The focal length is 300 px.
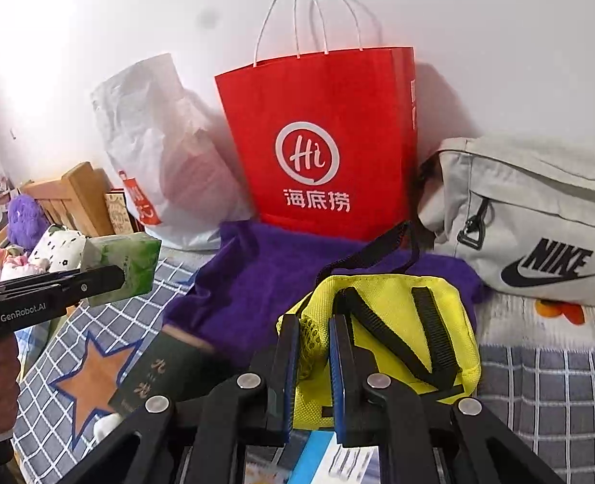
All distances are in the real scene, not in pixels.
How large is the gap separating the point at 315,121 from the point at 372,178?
0.308 feet

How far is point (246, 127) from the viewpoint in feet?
1.21

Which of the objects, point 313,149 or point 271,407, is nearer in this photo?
point 271,407

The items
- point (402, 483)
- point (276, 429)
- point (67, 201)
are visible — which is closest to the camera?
point (402, 483)

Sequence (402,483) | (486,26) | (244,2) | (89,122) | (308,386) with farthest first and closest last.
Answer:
1. (89,122)
2. (244,2)
3. (486,26)
4. (308,386)
5. (402,483)

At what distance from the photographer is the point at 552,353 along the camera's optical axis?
0.23 m

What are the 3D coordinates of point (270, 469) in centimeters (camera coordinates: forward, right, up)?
(21.8, -2.8, -21.3)

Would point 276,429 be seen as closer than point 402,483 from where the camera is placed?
No

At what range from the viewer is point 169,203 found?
40.6 centimetres

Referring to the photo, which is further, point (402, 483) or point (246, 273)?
point (246, 273)

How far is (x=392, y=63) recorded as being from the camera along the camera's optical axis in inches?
9.63

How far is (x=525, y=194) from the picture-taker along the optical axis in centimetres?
24.8

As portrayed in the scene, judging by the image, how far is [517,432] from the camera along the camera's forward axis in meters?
0.17

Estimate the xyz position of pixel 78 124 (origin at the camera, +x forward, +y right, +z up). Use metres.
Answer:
(0.744, -0.749, 0.398)

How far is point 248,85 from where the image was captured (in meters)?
0.33

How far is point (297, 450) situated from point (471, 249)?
0.29 m

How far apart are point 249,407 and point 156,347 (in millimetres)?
268

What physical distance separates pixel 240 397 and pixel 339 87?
301mm

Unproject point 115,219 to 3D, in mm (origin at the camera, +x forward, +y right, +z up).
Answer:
(866, -616, 78)

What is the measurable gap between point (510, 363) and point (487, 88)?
34.6 centimetres

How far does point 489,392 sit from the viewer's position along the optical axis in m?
0.22

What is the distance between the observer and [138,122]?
344 millimetres

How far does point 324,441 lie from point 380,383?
0.535 ft
